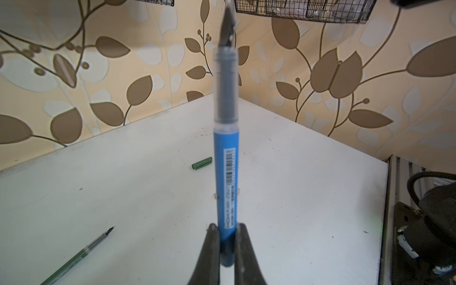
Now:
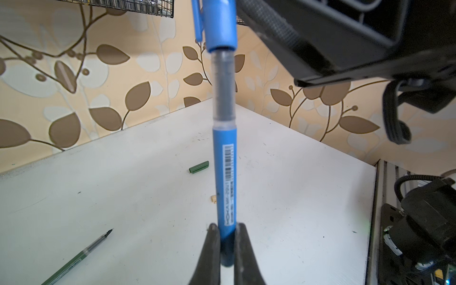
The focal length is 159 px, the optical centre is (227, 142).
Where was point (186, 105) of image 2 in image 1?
[189, 100]
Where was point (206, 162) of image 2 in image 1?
[210, 158]
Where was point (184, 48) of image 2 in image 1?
[186, 39]
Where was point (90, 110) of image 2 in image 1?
[91, 105]
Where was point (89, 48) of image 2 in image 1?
[88, 40]
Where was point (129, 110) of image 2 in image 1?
[131, 104]
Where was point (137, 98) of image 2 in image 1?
[139, 92]
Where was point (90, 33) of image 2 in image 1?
[88, 24]
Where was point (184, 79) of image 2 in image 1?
[187, 72]
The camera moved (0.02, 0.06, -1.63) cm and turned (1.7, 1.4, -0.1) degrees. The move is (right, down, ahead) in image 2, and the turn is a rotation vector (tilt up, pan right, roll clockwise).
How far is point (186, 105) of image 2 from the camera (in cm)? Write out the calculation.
In image 1: (189, 100)
Lens distortion: small
With the camera's turn undone = (189, 100) rotated by (-1.7, -1.4, 0.1) degrees = (185, 105)
Disparity in x = 185 - 186 = -1 px, too small to triangulate
Depth by eye: about 75.1 cm
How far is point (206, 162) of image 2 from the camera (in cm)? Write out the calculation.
In image 1: (210, 158)
Lens distortion: small
With the camera's turn undone = (210, 158) rotated by (-1.7, -1.4, 0.1) degrees = (206, 163)
Disparity in y = 163 - 162 = 1 px, too small to triangulate
Depth by eye: about 44.5 cm
